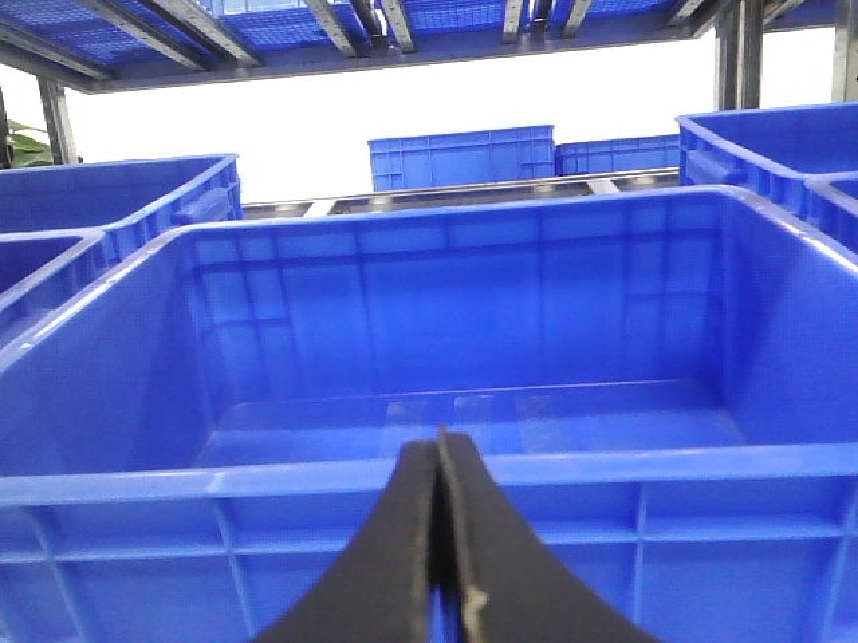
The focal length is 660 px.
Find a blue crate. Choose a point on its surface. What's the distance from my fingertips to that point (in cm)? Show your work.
Where the fingertips would meet: pixel (441, 487), depth ≈ 11.7 cm
Blue crate: pixel (519, 153), depth ≈ 153.7 cm
Ahead = object depth - fingertip depth = 153.7 - 11.7 = 142.0 cm
Right of the fingertips ≈ 21.8 cm
Down from the fingertips ≈ -38.8 cm
Straight-line distance = sqrt(ahead^2 + right^2 + down^2) = sqrt(142.0^2 + 21.8^2 + (-38.8)^2) = 148.8 cm
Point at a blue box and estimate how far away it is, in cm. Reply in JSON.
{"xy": [621, 154], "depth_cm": 186.3}
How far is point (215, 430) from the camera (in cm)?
53.5
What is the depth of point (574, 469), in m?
0.21
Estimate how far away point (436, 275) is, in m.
0.52
